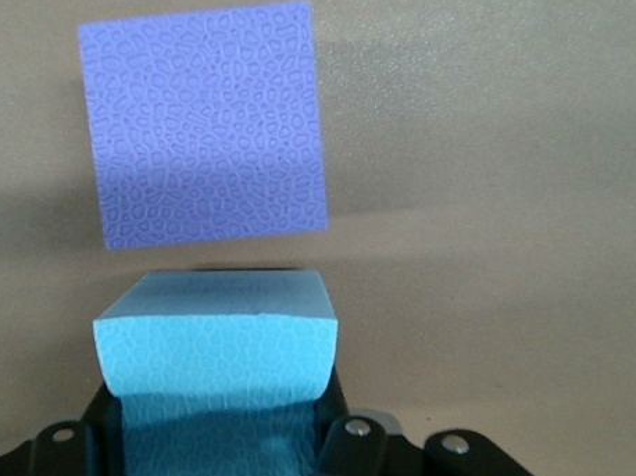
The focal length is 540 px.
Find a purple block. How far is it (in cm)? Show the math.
Location: (206, 126)
Opposite edges: (193, 11), (216, 239)
Apparent span = sqrt((216 - 193)^2 + (239 - 11)^2) = 229 px
Actual span: about 5.5 cm
Distance = focal length * actual span / apparent span = 540 * 5.5 / 229 = 13.0 cm
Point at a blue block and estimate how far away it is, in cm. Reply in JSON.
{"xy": [218, 350], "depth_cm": 13.4}
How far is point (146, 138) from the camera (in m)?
0.131
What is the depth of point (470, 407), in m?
0.203
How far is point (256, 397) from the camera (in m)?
0.137
